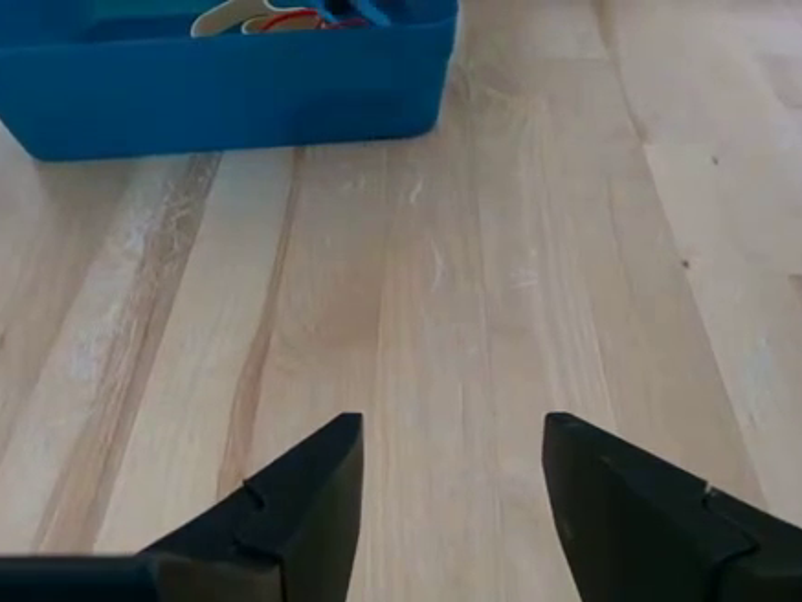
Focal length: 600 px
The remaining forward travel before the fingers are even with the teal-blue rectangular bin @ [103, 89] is 220 millimeters.
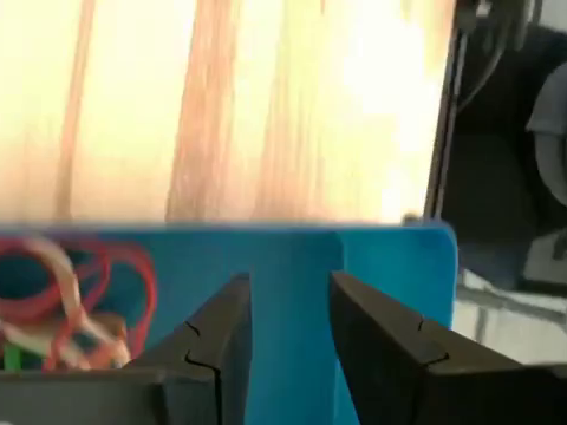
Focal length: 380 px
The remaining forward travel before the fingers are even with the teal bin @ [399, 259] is 79 millimeters.
